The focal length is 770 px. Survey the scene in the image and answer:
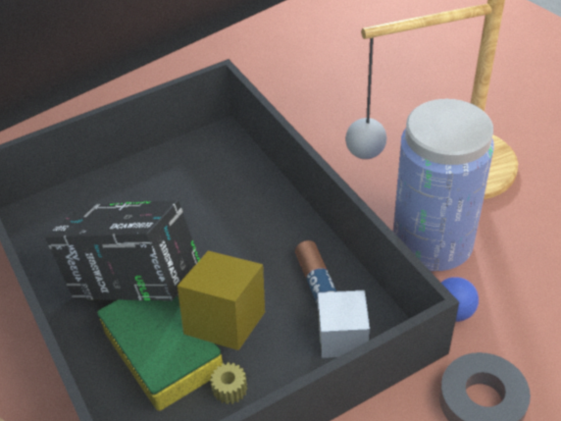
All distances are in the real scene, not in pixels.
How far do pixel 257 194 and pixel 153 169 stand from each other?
12.4 centimetres

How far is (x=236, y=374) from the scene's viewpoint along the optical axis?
64.3cm

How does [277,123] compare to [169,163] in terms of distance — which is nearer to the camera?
[277,123]

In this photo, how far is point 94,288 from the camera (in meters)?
0.69

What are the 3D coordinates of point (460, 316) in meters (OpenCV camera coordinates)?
(0.157, 0.092, 0.673)

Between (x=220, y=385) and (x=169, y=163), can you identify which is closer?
(x=220, y=385)

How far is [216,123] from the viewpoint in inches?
35.41

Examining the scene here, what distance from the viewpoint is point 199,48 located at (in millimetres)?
1011

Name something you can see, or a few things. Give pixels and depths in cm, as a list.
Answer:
- box (125, 250): 64.8 cm
- block (342, 322): 64.8 cm
- gear (231, 389): 63.4 cm

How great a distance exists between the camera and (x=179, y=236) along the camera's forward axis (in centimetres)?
67.3

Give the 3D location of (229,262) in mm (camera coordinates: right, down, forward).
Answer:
(-43, 44, 654)

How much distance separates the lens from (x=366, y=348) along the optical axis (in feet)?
1.94

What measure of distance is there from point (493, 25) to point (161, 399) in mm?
438

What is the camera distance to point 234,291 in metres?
0.62

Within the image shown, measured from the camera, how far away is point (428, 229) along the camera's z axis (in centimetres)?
69.1

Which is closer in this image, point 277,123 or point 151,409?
point 151,409

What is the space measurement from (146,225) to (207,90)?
269mm

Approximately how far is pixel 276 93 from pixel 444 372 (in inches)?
16.96
